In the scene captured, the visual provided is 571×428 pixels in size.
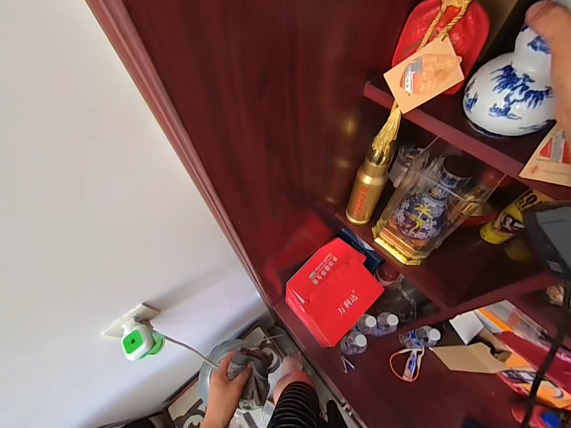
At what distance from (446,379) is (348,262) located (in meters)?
0.58

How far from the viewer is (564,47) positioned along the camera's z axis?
208 mm

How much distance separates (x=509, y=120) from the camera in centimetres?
28.7

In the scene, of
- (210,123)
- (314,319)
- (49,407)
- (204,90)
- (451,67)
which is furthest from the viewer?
(314,319)

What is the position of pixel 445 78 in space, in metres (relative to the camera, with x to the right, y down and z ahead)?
(0.214, -0.182, 0.327)

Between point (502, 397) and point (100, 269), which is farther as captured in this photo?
point (502, 397)

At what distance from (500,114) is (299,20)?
0.833 feet

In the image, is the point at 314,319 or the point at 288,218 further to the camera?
the point at 314,319

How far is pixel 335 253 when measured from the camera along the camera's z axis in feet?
2.75

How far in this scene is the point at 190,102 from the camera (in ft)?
0.76

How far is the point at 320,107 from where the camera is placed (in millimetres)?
370

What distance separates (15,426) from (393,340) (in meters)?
1.03

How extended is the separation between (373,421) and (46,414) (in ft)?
2.96

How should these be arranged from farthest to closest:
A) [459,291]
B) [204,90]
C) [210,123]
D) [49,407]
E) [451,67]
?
[459,291], [49,407], [451,67], [210,123], [204,90]

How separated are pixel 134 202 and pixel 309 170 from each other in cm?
29.7

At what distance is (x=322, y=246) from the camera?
87.0 centimetres

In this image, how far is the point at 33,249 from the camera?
0.28m

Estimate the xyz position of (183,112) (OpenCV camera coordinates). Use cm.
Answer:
(-9.7, -9.6, 23.3)

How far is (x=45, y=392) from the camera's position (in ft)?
1.51

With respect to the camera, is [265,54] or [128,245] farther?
[128,245]

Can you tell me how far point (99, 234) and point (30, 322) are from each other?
15.3cm

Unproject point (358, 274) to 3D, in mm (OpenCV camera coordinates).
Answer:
(234, 192, 782)

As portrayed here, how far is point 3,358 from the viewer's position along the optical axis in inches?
13.85
